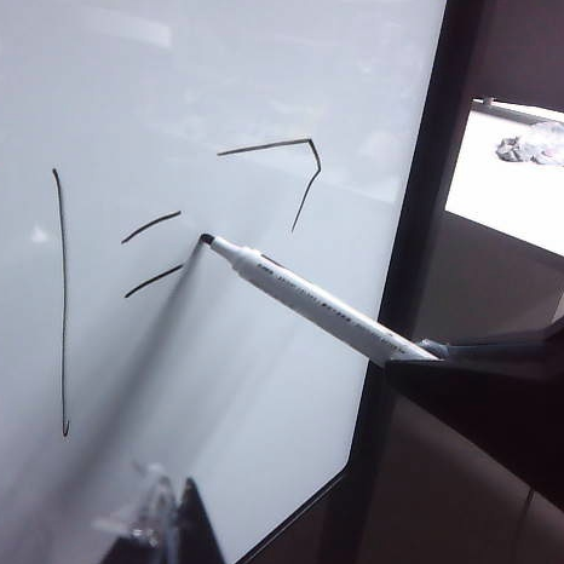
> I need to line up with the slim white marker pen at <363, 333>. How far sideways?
Right 6.6 centimetres
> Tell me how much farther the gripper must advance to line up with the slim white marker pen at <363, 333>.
Approx. 12.9 centimetres
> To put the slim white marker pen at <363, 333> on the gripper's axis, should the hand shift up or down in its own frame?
Down
